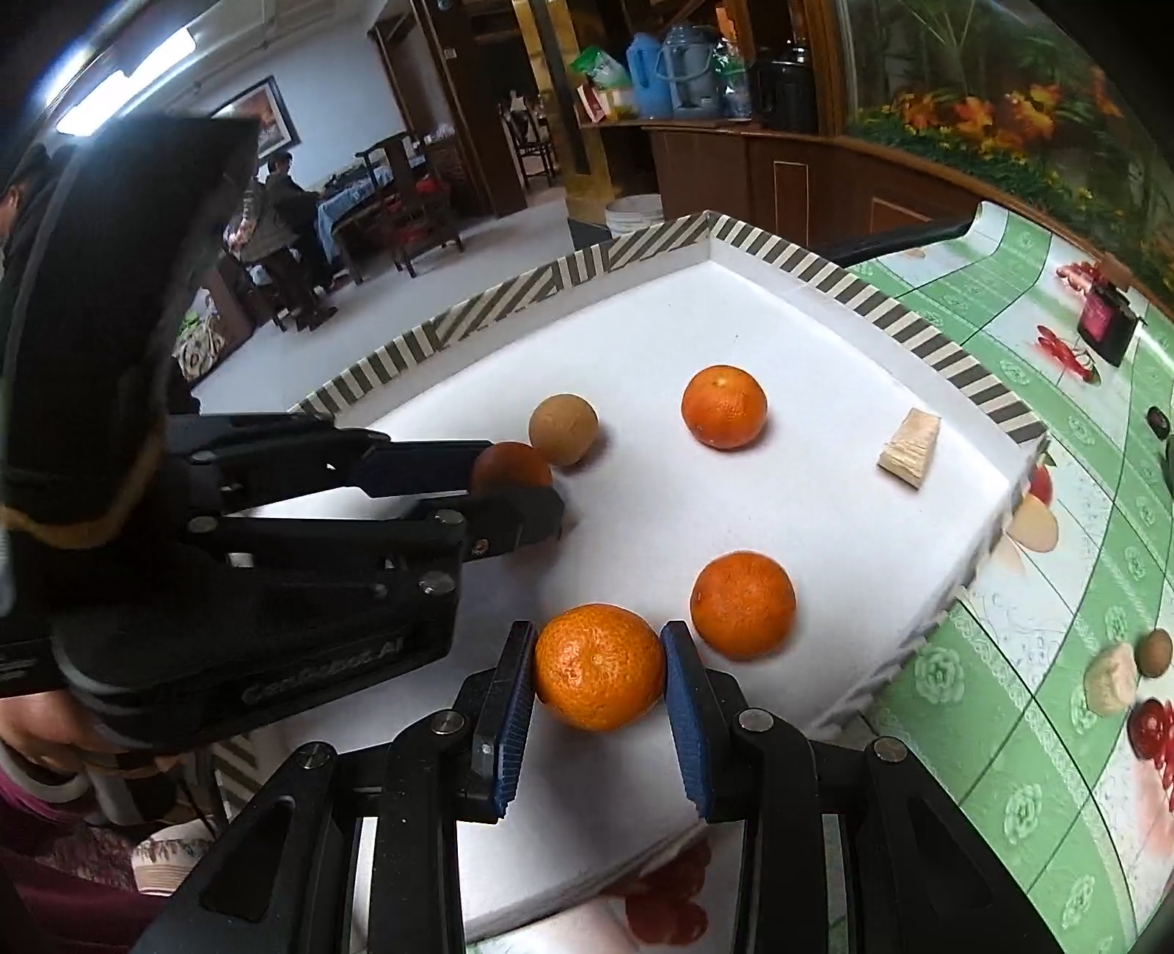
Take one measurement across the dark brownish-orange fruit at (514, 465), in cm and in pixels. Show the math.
Physical span ≈ 2.6 cm
Edge pixels: (472, 471), (547, 461)
Span in the image = √((547 - 472)² + (471 - 461)²) = 76 px
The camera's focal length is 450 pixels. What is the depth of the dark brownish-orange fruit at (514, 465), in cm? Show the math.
Depth = focal length × physical span / span in the image = 450 × 2.6 / 76 = 15.4 cm
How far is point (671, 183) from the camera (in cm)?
118.4
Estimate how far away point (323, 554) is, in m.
0.087
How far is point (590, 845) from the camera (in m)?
0.103
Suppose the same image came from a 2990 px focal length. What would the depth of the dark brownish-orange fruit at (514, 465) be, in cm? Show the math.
Depth = focal length × physical span / span in the image = 2990 × 2.6 / 76 = 102.3 cm
